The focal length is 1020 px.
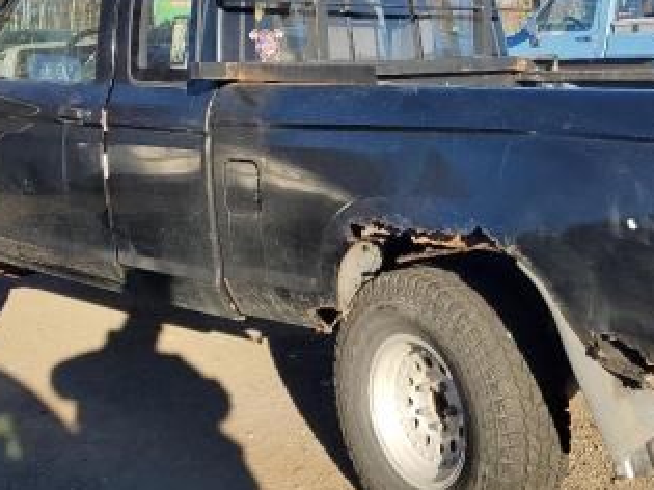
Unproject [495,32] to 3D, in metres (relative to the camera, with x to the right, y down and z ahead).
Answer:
(0.84, -1.07, 5.05)

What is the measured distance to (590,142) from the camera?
8.67ft

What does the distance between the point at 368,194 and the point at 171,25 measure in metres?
1.30

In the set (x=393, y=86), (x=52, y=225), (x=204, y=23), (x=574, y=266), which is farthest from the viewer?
(x=52, y=225)

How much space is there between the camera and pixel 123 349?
217 inches

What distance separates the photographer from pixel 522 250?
281cm

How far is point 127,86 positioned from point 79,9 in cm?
61

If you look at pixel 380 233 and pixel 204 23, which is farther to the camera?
pixel 204 23

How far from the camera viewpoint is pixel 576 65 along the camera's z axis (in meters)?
5.05

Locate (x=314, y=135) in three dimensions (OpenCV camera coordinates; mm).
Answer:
(-39, -357, 3353)

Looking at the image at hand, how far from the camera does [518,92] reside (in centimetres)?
288

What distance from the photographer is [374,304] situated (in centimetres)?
328

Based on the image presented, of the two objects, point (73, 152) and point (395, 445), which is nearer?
point (395, 445)

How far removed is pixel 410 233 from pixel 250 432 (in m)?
1.57

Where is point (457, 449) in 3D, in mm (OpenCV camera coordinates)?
(419, 653, 3259)

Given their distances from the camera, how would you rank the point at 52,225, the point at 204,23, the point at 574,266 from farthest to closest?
1. the point at 52,225
2. the point at 204,23
3. the point at 574,266

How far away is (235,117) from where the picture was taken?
360cm

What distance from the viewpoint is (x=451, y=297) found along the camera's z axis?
121 inches

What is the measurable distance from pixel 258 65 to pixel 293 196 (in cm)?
49

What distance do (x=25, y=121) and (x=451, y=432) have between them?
2399 mm

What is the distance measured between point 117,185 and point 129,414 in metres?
1.10

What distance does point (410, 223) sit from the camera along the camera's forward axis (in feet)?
10.1

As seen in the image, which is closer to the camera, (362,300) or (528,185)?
(528,185)
